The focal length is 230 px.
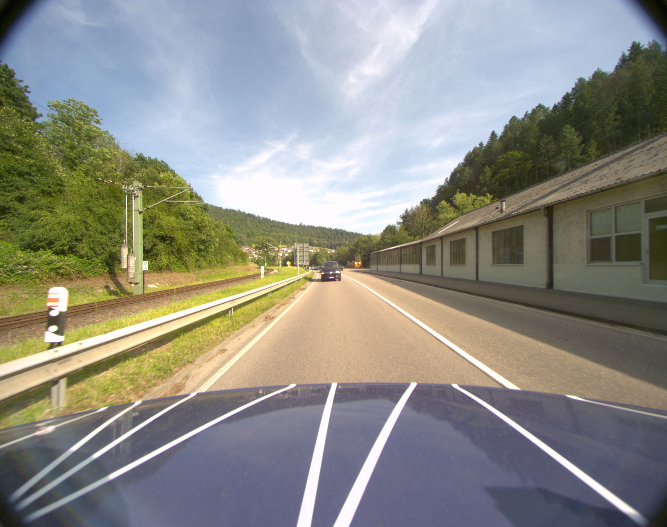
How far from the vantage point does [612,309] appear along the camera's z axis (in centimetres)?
686

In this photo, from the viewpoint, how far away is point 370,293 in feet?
43.1

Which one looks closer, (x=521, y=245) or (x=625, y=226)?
(x=625, y=226)

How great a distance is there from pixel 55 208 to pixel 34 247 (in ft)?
12.5

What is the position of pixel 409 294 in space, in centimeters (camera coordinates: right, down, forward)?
(389, 147, 1222)

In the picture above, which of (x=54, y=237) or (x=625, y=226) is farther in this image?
(x=54, y=237)

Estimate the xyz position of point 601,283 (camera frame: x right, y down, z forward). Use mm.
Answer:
(9431, 615, 8295)

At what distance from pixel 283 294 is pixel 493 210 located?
16.7 meters

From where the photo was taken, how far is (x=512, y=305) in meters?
8.05

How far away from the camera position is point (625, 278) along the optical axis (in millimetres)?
7602

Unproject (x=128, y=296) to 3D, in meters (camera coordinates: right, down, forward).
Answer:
(-15.28, 2.28, 17.38)

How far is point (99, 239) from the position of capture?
19612mm

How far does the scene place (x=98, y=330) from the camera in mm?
6320

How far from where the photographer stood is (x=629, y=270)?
7462 mm

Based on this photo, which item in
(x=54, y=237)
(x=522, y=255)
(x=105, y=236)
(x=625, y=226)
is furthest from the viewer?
(x=105, y=236)

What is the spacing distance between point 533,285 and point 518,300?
3.71 m

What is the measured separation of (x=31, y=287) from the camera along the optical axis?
14095mm

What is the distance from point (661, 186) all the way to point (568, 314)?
4621 millimetres

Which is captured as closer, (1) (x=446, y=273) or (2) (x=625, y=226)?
(2) (x=625, y=226)

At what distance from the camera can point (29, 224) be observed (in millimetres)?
17647

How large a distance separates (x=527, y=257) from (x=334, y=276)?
1416cm

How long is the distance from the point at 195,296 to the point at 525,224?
18.4m

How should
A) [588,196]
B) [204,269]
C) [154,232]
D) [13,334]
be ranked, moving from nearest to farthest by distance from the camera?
1. [13,334]
2. [588,196]
3. [154,232]
4. [204,269]
